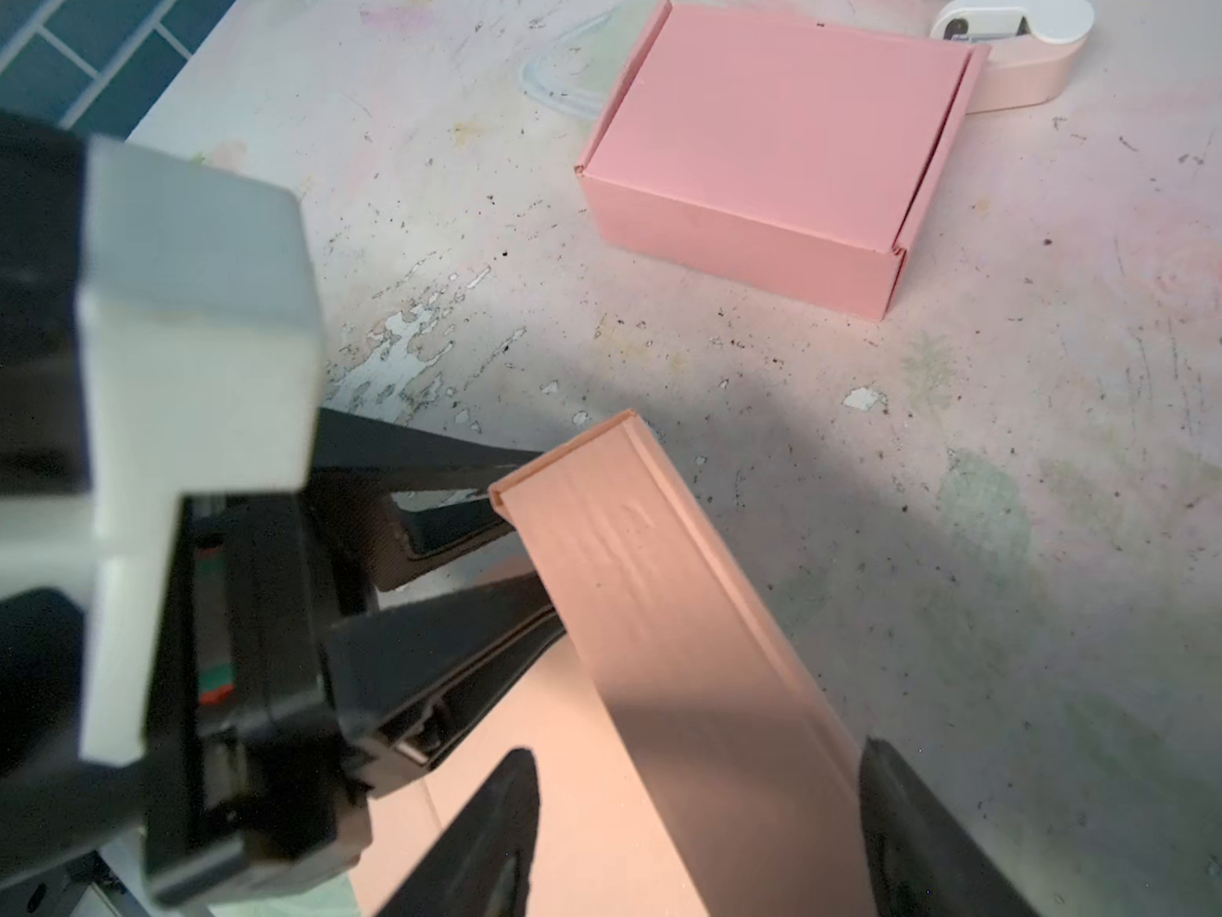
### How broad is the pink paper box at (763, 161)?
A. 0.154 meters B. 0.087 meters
A

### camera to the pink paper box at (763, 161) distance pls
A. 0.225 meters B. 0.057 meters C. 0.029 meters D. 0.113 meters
A

